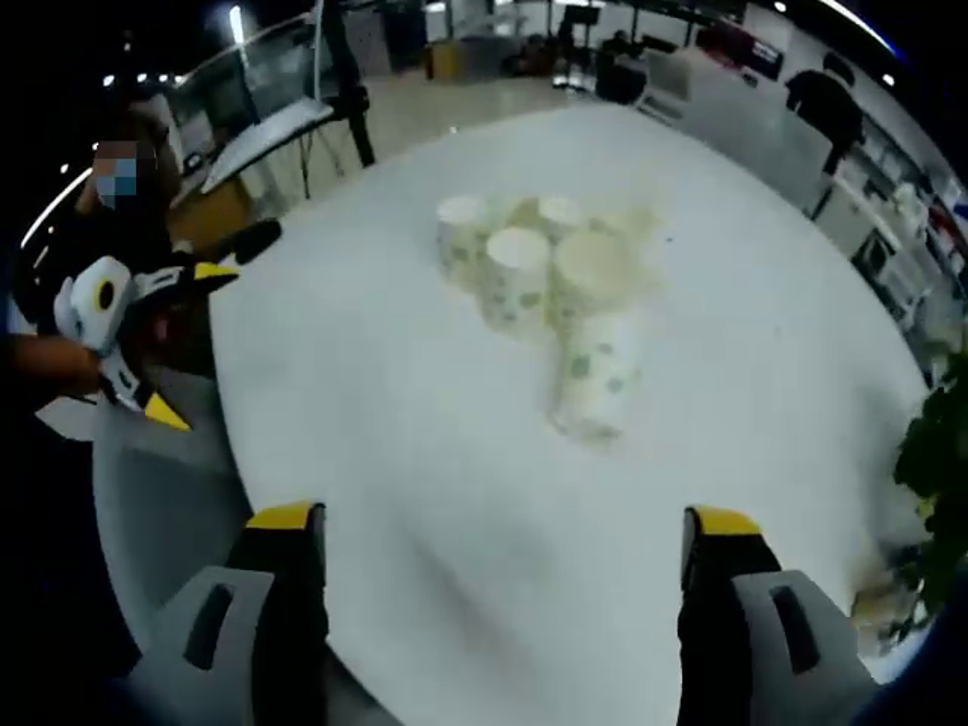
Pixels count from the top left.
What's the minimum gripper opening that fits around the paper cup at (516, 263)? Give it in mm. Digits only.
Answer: 56
